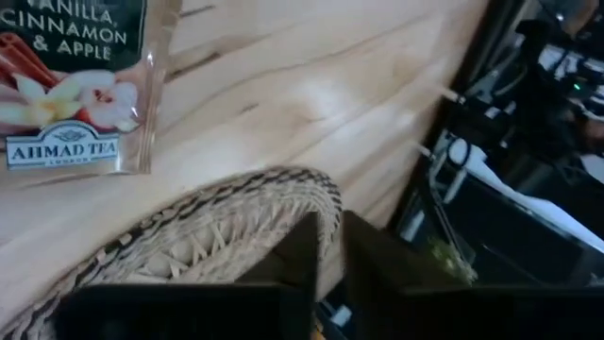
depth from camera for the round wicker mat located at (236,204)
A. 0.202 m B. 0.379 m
A.
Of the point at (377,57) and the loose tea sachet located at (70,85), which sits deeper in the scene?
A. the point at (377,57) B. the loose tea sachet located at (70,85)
A.
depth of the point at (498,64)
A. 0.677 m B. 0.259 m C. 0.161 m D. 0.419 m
D.
